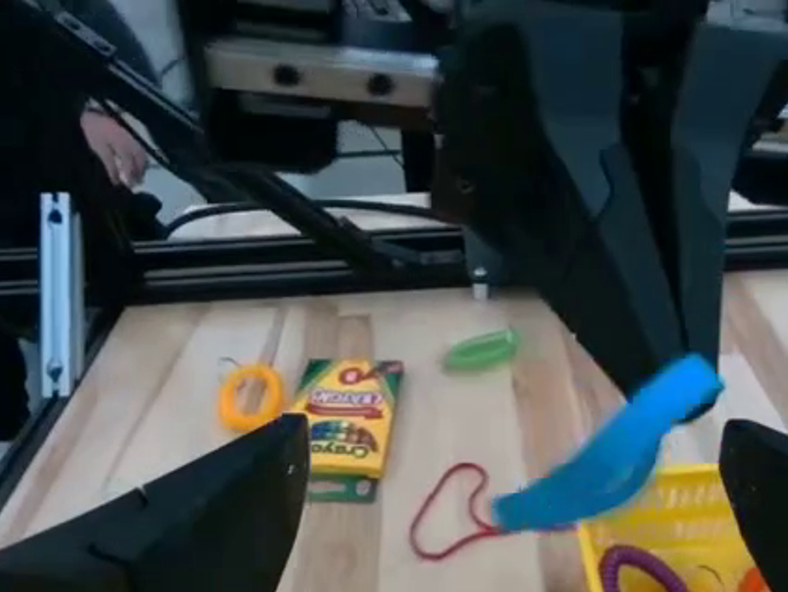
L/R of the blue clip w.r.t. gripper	right
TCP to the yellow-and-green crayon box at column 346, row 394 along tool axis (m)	0.279
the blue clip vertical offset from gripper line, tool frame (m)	0.003 down
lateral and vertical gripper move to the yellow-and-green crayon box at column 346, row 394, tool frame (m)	0.090 left, 0.126 down
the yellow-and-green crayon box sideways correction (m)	0.090 left
